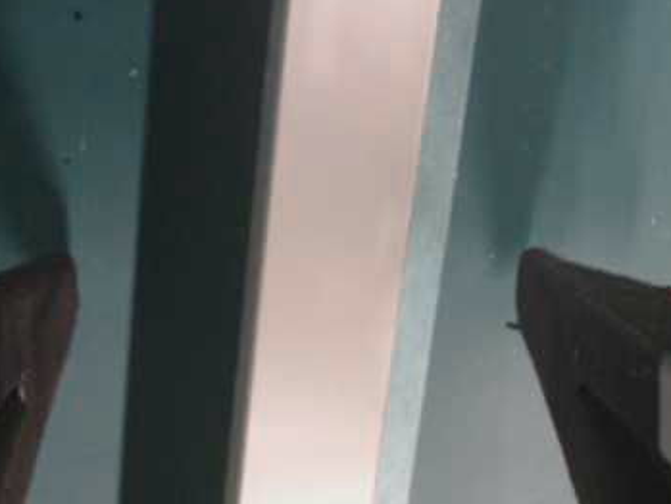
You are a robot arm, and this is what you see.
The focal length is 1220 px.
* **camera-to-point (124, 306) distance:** 6.5 in
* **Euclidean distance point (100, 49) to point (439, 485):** 3.2 in
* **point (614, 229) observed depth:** 7.0 in
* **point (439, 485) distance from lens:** 7.2 in
